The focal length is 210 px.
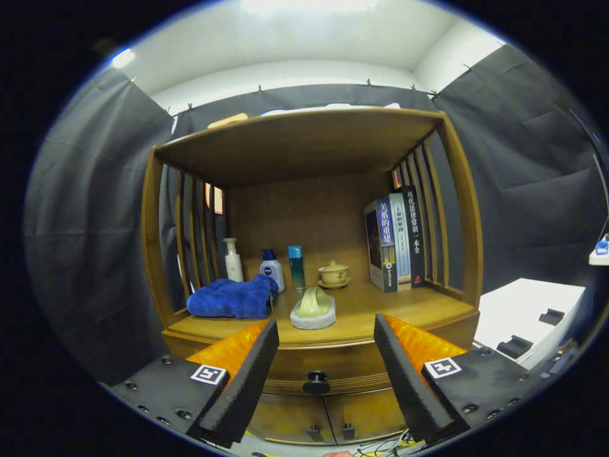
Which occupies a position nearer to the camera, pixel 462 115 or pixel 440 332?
pixel 440 332

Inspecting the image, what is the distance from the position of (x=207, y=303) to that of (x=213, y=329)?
0.201 ft

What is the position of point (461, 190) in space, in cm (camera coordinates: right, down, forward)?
(26.0, -7.7, 27.0)

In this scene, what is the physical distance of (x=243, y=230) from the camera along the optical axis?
2.232ft

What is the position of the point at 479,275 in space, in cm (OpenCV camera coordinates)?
(27.5, 8.2, 23.4)

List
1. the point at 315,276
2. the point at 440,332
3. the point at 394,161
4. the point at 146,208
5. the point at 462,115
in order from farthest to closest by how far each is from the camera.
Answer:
the point at 462,115 > the point at 315,276 > the point at 394,161 > the point at 146,208 > the point at 440,332

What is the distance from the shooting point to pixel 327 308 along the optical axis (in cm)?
32.4

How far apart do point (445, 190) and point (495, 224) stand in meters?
0.51

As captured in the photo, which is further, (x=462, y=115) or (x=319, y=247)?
(x=462, y=115)

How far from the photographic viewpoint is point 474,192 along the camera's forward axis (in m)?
0.25

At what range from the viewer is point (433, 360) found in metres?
0.07

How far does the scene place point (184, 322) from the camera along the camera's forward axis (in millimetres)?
327

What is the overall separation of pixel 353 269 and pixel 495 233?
1.11m

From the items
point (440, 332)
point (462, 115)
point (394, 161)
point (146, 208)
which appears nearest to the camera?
point (440, 332)

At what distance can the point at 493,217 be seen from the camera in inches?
36.41

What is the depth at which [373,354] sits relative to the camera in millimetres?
234

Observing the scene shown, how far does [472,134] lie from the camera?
1.01 meters

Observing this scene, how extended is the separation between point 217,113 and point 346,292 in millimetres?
1539

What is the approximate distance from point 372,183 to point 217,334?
24.99 inches

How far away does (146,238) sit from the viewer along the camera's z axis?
292 millimetres

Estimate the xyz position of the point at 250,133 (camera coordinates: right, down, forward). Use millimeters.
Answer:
(-104, -202, 340)

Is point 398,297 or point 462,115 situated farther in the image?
point 462,115

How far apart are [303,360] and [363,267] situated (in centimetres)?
43.0
